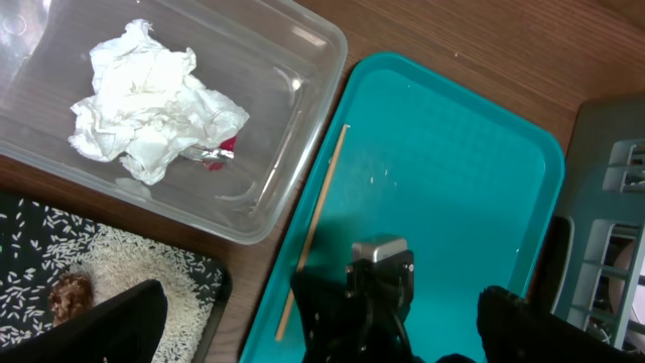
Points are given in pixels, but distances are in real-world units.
[INFO] spatial distance the spot at pixel x=191, y=78 to the spot at pixel x=539, y=177: 42.9 cm
[INFO] the spot at pixel x=532, y=195 depth: 42.1 cm
[INFO] d(the spot at pixel x=477, y=75, the spot at pixel x=532, y=195): 17.1 cm
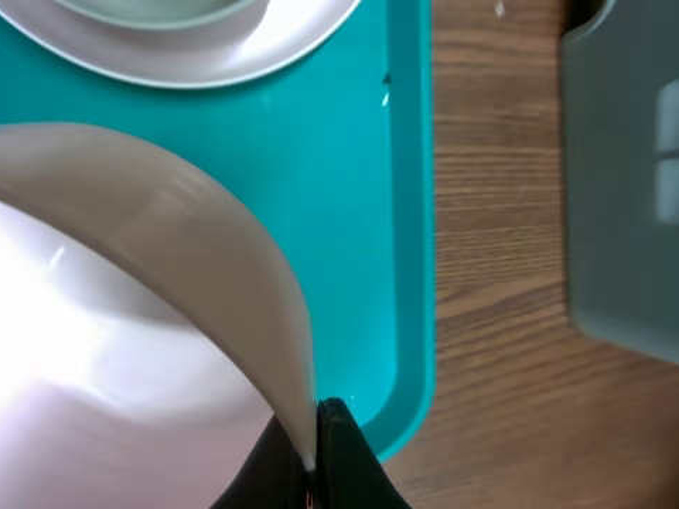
[INFO] spatial distance the spot at pixel x=434, y=122 to the spot at pixel x=446, y=383: 14.2 cm
[INFO] the spot at pixel x=434, y=122 depth: 23.4 cm
[INFO] d(the spot at pixel x=519, y=364, the spot at pixel x=566, y=378): 3.5 cm
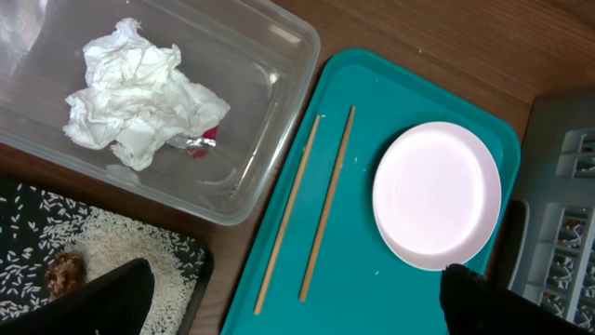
[INFO] spatial distance the spot at pixel x=388, y=138 to the spot at pixel x=392, y=226: 11.2 cm
[INFO] the spot at pixel x=46, y=93 depth: 30.1 cm
[INFO] d(the spot at pixel x=46, y=93, the spot at pixel x=308, y=239): 31.5 cm
